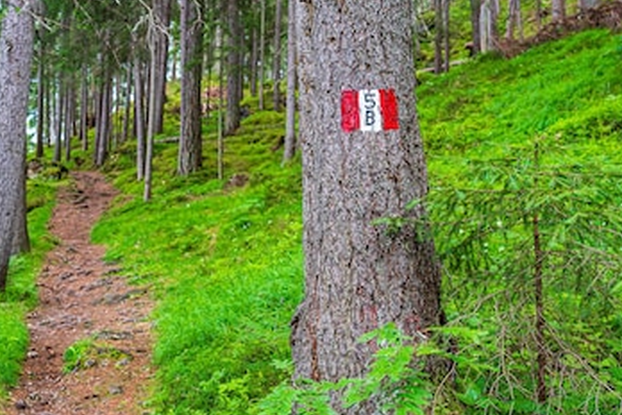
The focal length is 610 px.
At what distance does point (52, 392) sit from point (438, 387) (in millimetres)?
4820

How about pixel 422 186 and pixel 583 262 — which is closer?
pixel 583 262

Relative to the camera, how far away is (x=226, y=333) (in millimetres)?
5976

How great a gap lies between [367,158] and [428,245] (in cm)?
52

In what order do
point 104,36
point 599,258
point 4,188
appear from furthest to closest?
point 104,36
point 4,188
point 599,258

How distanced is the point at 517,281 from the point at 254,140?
19.0 m

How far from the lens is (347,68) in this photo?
299 centimetres

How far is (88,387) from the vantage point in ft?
20.5

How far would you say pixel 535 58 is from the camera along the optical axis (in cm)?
1495

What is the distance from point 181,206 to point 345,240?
12.5 meters

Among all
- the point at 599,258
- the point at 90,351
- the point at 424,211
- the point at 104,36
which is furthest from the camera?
the point at 104,36

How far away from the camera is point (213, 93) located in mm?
43041

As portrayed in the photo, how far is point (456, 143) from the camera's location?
1170 cm

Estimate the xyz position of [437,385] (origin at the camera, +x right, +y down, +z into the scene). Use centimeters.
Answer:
(58, 83, 296)

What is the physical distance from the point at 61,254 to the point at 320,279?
458 inches

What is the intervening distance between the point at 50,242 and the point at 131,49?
35.4 ft

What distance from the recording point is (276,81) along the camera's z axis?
990 inches

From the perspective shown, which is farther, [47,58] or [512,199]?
[47,58]

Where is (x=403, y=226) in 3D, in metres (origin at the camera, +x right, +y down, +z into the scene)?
(0.43, 0.09, 2.95)

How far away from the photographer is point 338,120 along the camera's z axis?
299 centimetres

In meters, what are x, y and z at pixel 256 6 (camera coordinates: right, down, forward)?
(-2.57, -9.36, 28.02)

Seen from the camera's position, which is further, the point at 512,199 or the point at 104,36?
the point at 104,36

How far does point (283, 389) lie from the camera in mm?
2584
